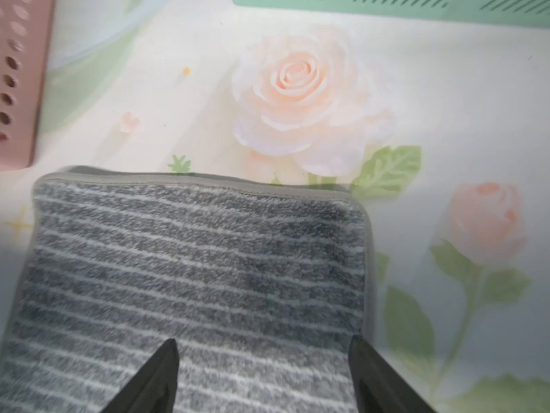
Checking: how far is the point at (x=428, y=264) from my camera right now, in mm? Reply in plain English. The camera is separated from the point at (x=428, y=264) by 147 millimeters.
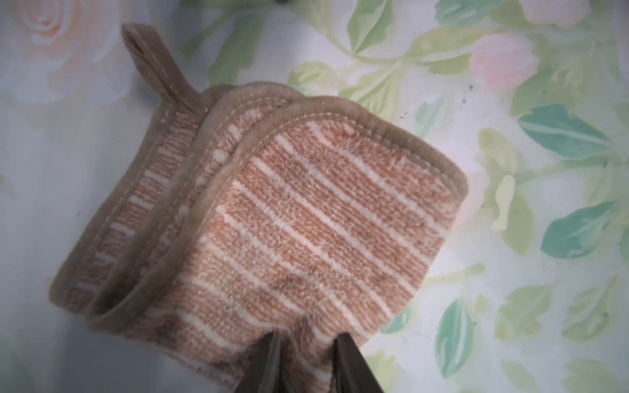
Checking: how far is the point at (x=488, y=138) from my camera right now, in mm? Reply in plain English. The camera is separated from the point at (x=488, y=138) by 119 millimeters.
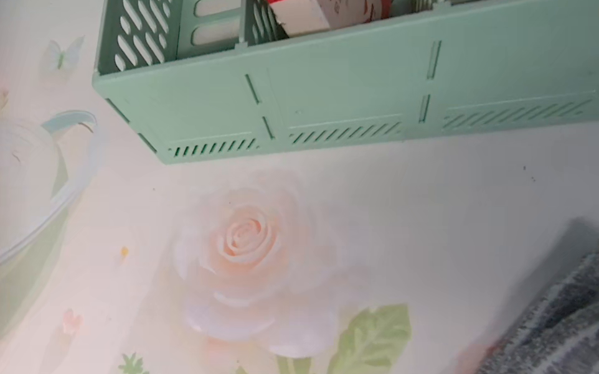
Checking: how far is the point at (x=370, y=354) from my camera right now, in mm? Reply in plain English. The camera is separated from the point at (x=370, y=354) by 233 millimeters.
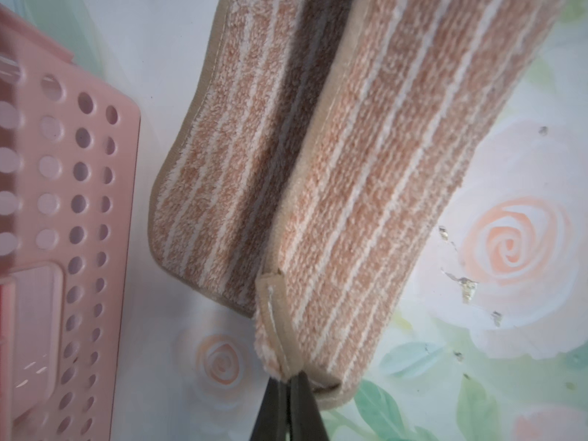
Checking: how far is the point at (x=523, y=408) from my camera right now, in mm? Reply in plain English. The camera is separated from the point at (x=523, y=408) by 133 millimeters.
